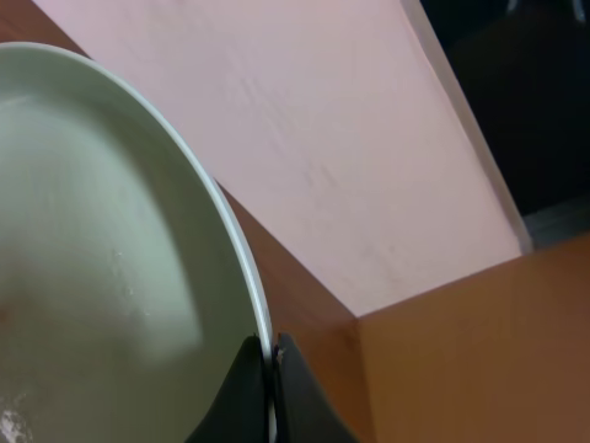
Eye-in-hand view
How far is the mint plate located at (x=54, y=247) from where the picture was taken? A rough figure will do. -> 11 centimetres.
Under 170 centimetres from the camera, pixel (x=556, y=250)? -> Yes.
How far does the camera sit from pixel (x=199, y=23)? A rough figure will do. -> 49 centimetres.
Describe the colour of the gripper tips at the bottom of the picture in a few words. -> Black or very dark
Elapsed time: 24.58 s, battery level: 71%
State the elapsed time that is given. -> The elapsed time is 24.58 s.
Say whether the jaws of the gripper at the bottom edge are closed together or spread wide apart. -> The gripper's jaws are closed together.
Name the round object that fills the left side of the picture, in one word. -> Plate
